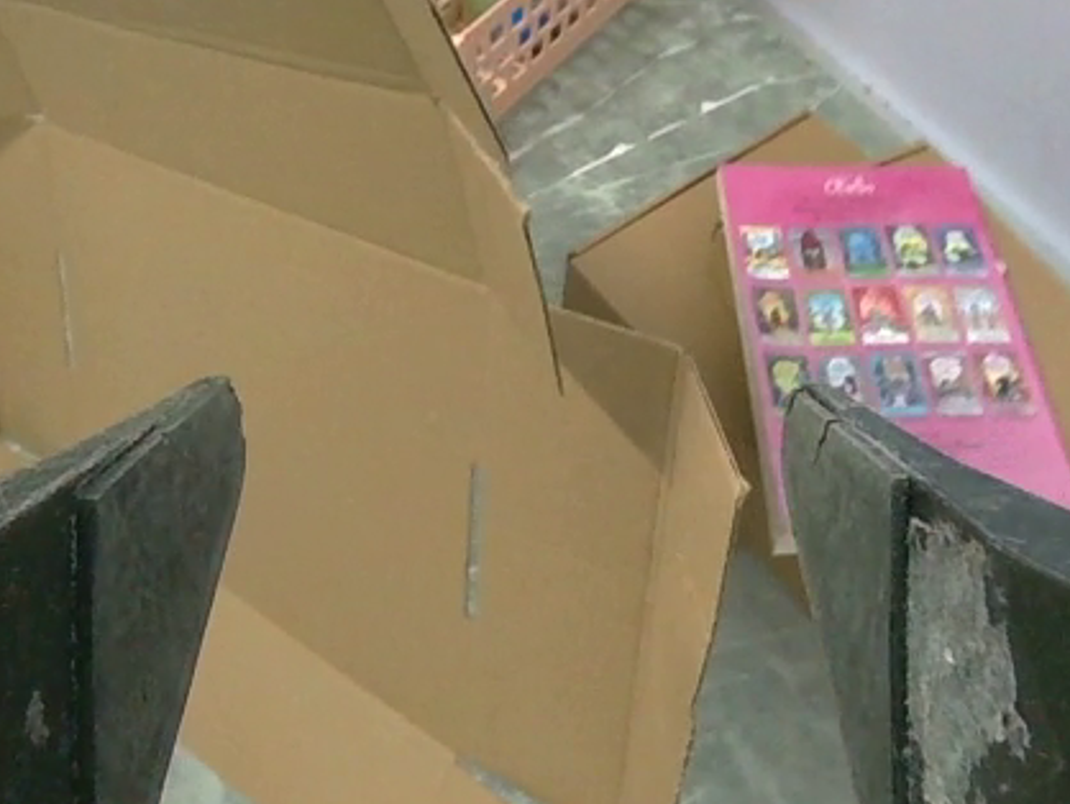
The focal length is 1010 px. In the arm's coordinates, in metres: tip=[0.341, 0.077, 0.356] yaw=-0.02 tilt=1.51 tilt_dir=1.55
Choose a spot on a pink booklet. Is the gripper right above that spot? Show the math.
Pink booklet: pixel (866, 270)
Going straight down, the gripper lands at: (531, 723)
Offset right in the image ≈ 0.154 m
Offset up in the image ≈ 0.208 m
Image right, in the arm's axes = (cos(yaw), sin(yaw)) = (cos(-0.02), sin(-0.02)) = (1.000, -0.020)
Image up, in the arm's axes = (-sin(yaw), cos(yaw)) = (0.020, 1.000)
Move = offset right · image right + offset up · image up = 0.154 · (1.000, -0.020) + 0.208 · (0.020, 1.000) = (0.158, 0.205) m
Target = tip + move = (0.341, 0.077) + (0.158, 0.205) = (0.499, 0.282) m
Length of the move = √(0.158² + 0.205²) = 0.259 m
Lined up (within 0.02 m)? 0.259 ≥ 0.02, so no
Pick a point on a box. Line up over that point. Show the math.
Box: pixel (193, 144)
Going straight down, the gripper lands at: (531, 723)
Offset right in the image ≈ -0.122 m
Offset up in the image ≈ 0.172 m
Image right, in the arm's axes = (cos(yaw), sin(yaw)) = (cos(-0.02), sin(-0.02)) = (1.000, -0.020)
Image up, in the arm's axes = (-sin(yaw), cos(yaw)) = (0.020, 1.000)
Move = offset right · image right + offset up · image up = -0.122 · (1.000, -0.020) + 0.172 · (0.020, 1.000) = (-0.119, 0.174) m
Target = tip + move = (0.341, 0.077) + (-0.119, 0.174) = (0.222, 0.251) m
Length of the move = √((-0.119)² + 0.174²) = 0.211 m
Already lined up (within 0.02 m)? 0.211 ≥ 0.02, so no
